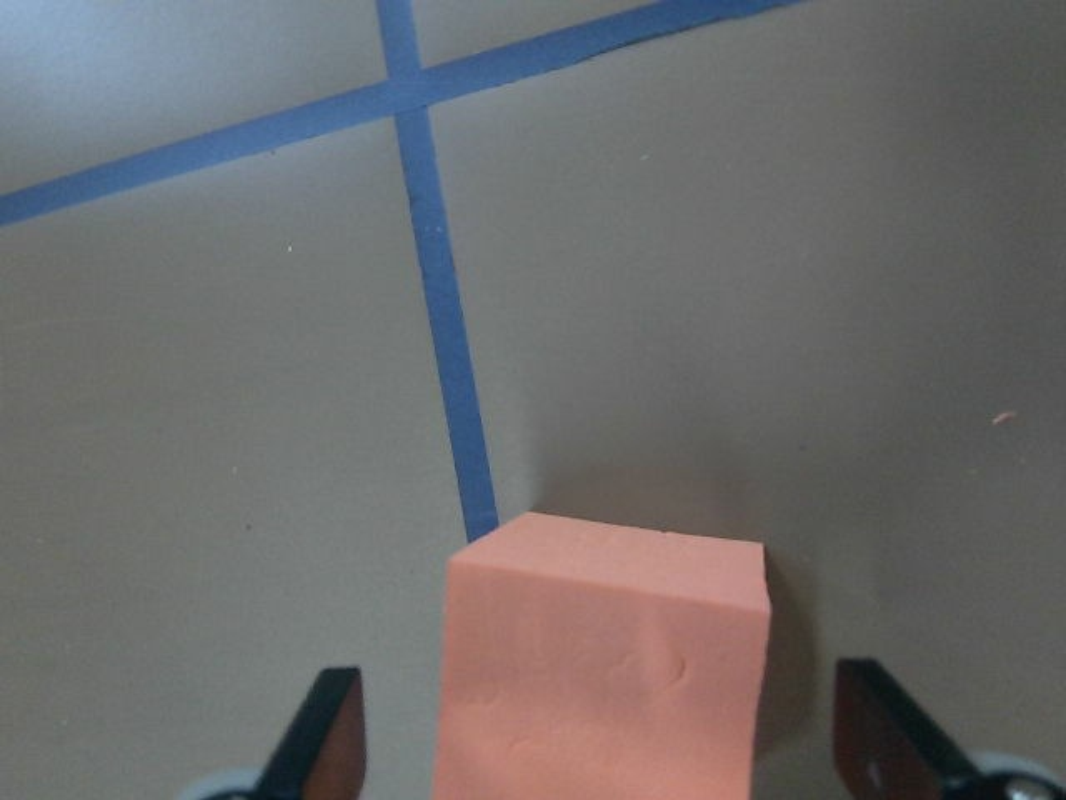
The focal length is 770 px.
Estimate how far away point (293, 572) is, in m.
0.226
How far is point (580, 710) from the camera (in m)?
0.144
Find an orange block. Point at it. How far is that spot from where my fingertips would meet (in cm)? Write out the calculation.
Where the fingertips would meet: at (593, 681), depth ≈ 16.0 cm
Orange block: at (605, 645), depth ≈ 14.3 cm
Forward = object depth - fingertip depth = 14.3 - 16.0 = -1.7 cm
Right of the fingertips ≈ 0.1 cm
Down from the fingertips ≈ -1.3 cm
Straight-line distance = sqrt(forward^2 + right^2 + down^2) = sqrt((-1.7)^2 + 0.1^2 + (-1.3)^2) = 2.1 cm
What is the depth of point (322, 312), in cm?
22.1
